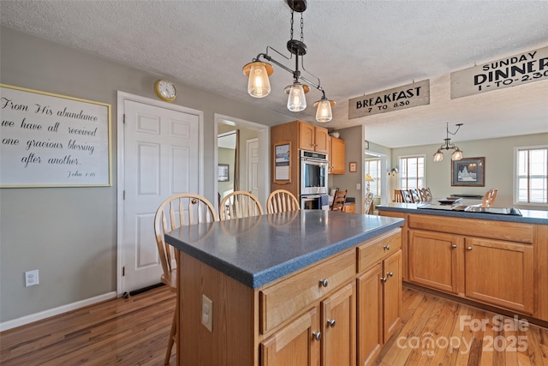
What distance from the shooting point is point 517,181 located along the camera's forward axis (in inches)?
241

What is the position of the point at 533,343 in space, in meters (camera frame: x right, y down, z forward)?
(1.80, 1.11, 1.60)

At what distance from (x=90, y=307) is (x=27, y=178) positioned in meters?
1.23

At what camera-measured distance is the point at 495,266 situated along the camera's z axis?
1906 millimetres

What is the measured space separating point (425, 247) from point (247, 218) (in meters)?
1.78

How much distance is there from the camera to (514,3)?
152 cm

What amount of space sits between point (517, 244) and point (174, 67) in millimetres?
3438

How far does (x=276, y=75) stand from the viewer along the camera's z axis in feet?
8.51

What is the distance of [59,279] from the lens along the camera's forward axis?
2.00 meters

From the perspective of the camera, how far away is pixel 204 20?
171 cm

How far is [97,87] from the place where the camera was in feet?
7.17

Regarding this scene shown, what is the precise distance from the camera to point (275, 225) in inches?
55.5

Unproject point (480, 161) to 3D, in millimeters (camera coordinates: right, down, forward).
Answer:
(5917, -612, 6617)

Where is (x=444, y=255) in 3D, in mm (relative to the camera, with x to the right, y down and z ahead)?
(1580, 665, 2139)

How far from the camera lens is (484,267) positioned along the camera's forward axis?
1.96 metres

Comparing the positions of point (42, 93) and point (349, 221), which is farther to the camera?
point (42, 93)

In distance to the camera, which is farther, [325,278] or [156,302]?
[156,302]

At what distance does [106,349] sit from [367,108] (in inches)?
129

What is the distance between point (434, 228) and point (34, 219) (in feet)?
11.4

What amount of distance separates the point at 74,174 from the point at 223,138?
388 cm

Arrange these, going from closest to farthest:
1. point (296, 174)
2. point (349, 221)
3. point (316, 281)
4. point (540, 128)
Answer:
1. point (316, 281)
2. point (349, 221)
3. point (296, 174)
4. point (540, 128)

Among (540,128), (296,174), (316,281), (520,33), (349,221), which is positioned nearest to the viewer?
(316,281)

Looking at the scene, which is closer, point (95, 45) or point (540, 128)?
point (95, 45)
